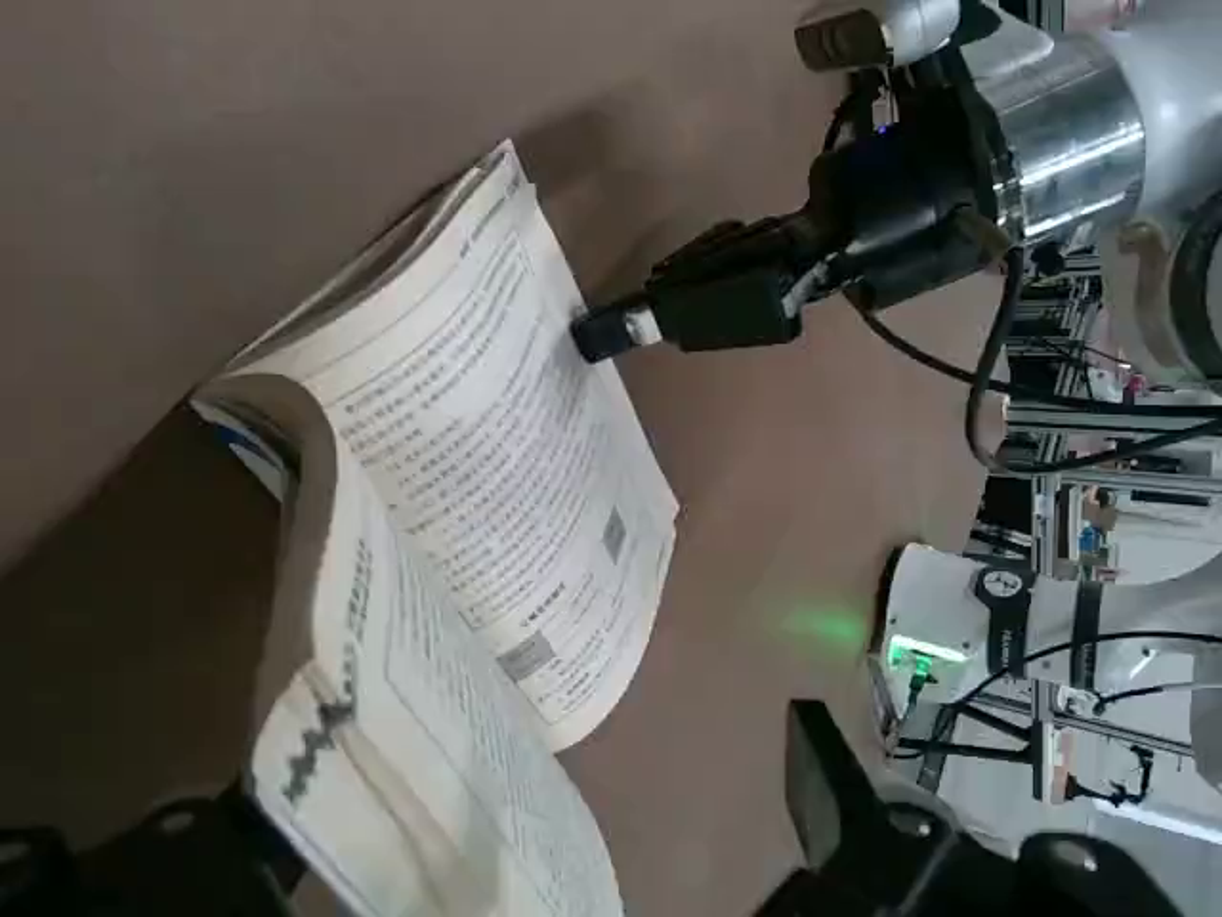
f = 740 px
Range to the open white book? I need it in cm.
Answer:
29.2
